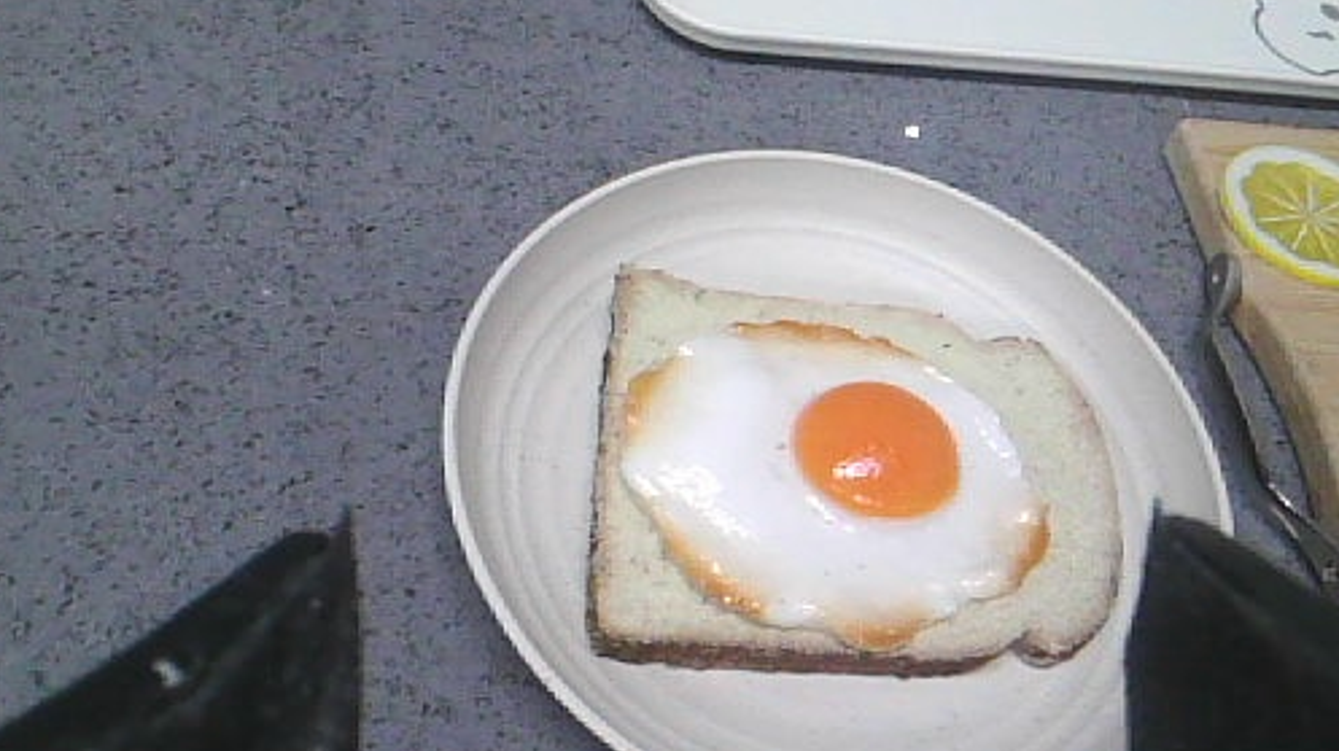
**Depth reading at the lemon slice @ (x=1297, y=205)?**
0.428 m.

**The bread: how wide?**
0.132 m.

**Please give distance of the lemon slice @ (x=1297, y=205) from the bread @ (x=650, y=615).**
0.260 m.

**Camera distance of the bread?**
0.295 m.

